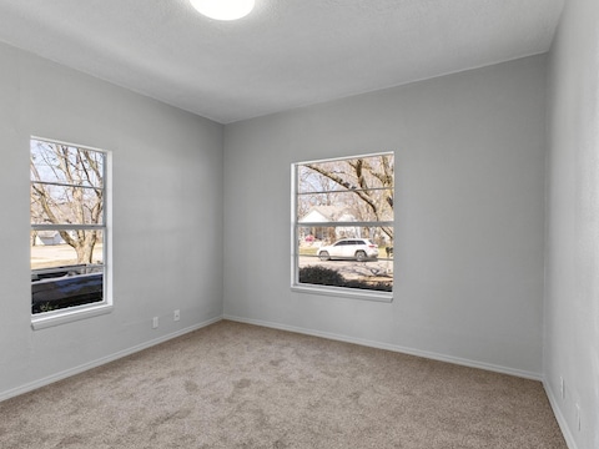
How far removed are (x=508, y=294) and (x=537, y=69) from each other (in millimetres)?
1915

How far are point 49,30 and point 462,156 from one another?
11.6 ft

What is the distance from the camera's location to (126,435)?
212 centimetres

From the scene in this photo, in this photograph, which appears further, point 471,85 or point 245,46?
point 471,85

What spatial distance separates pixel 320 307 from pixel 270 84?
250 cm

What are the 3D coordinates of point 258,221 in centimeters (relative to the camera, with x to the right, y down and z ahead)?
(-54, -4, 463)

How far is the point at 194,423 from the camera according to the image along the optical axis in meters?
2.30

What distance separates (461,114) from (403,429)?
2740 mm

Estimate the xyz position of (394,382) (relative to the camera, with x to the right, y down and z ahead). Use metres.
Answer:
(0.77, 1.31, 3.03)

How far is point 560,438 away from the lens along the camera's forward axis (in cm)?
231

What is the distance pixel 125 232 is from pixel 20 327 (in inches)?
47.6

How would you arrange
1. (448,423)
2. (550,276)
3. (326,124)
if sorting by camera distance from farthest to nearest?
(326,124) > (550,276) > (448,423)

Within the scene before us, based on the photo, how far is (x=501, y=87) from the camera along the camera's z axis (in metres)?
3.35

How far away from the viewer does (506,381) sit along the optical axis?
123 inches

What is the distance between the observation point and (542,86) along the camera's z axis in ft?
10.5

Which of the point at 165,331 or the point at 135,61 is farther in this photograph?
the point at 165,331

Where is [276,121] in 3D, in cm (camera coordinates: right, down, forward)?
(-31, -128, 452)

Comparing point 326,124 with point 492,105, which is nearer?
point 492,105

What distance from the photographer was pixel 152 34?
2642 mm

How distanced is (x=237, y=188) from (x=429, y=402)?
129 inches

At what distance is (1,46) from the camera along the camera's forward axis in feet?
8.45

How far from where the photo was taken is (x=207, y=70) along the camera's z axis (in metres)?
3.29

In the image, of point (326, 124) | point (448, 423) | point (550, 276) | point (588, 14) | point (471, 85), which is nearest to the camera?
point (588, 14)
